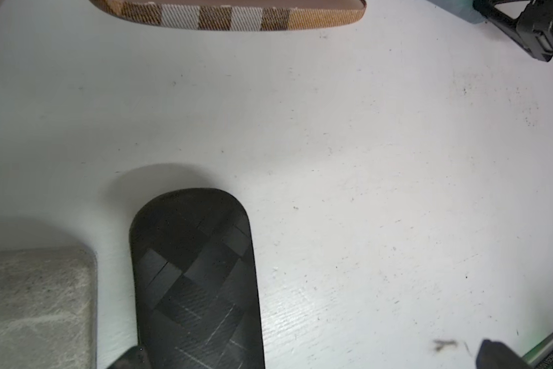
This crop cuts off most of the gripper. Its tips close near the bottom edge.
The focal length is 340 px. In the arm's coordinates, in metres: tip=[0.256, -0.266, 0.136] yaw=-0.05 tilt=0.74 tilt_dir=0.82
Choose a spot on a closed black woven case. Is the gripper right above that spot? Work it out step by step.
Closed black woven case: at (197, 317)
Going straight down, the gripper lands at: (230, 286)
Error right in the picture ≈ -0.015 m
Error up in the picture ≈ -0.012 m
Picture right, in the arm's axes = (cos(yaw), sin(yaw)) = (cos(-0.05), sin(-0.05)) = (0.999, -0.050)
Picture up, in the arm's axes = (-sin(yaw), cos(yaw)) = (0.050, 0.999)
Move = error right · picture right + error up · picture up = -0.015 · (0.999, -0.050) + (-0.012) · (0.050, 0.999) = (-0.016, -0.011) m
Goal = tip + move = (0.256, -0.266) + (-0.016, -0.011) = (0.240, -0.277) m
Distance to move = √((-0.016)² + (-0.011)²) = 0.019 m
Lined up (within 0.02 m)? 0.019 < 0.02, so yes
